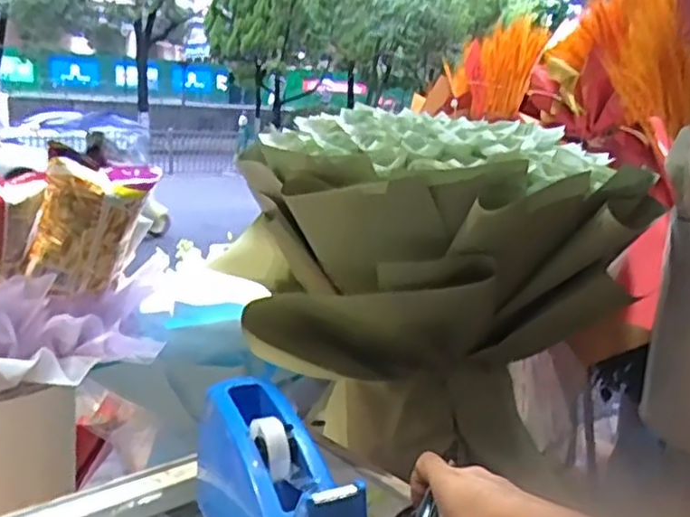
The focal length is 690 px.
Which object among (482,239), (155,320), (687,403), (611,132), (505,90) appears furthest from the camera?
(505,90)

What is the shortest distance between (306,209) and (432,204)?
12.0cm

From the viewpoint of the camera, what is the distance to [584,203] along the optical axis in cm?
64.1

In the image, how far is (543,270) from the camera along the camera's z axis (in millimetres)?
678

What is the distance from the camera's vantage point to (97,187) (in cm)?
86.7

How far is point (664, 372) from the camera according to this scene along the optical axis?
75.6cm

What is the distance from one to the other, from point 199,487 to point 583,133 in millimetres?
1180

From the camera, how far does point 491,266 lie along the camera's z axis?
64.0cm

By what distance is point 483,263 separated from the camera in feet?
2.087

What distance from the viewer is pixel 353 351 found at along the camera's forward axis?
77.0 cm

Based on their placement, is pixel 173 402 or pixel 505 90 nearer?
pixel 173 402

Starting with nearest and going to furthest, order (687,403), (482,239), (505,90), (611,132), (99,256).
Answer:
(482,239), (687,403), (99,256), (611,132), (505,90)

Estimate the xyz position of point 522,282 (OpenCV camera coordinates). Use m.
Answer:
(0.176, 0.024, 0.680)

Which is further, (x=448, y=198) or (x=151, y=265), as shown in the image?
(x=151, y=265)

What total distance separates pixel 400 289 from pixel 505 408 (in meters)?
0.284

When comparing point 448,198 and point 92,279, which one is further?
point 92,279

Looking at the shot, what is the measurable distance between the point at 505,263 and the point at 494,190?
74 mm

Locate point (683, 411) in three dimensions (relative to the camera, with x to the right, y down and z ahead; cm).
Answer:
(37.2, 16.8, 74.6)

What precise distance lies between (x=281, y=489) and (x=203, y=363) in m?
0.512

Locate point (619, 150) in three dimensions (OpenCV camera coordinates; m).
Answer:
(0.589, -0.232, 1.465)

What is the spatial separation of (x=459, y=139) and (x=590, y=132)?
87.4cm

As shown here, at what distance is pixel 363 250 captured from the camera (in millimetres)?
681

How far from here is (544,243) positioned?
0.651 m
